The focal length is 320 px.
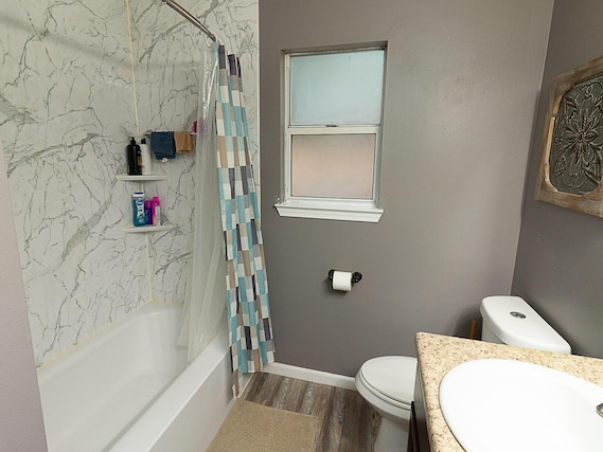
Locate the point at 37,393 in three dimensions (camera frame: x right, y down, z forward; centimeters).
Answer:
(-51, 32, 60)

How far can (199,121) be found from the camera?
151 centimetres

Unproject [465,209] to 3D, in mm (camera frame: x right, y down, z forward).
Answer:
(819, -85, 1647)

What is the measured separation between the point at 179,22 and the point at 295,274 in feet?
5.24

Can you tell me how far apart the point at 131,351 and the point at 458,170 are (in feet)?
6.96

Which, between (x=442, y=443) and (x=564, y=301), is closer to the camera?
(x=442, y=443)

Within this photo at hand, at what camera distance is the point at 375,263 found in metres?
1.81

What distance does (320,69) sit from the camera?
1763 millimetres

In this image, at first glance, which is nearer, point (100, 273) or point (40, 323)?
point (40, 323)

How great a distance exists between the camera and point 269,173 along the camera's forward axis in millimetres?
1838

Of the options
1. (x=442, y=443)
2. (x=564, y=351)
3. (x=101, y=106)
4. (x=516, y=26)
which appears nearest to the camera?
(x=442, y=443)

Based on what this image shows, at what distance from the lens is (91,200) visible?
170cm

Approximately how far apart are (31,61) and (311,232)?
1539mm

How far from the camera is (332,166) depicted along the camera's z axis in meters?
1.87

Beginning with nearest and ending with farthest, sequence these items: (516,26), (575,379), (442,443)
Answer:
(442,443) → (575,379) → (516,26)

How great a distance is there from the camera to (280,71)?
5.62ft

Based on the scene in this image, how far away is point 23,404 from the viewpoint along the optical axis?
1.88ft

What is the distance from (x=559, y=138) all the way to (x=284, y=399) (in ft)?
6.15

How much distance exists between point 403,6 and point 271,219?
1.25 meters

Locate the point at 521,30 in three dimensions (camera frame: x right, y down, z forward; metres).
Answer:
(0.97, -0.86, 1.46)

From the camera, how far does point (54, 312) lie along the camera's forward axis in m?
1.53

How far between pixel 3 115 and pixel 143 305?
4.27ft
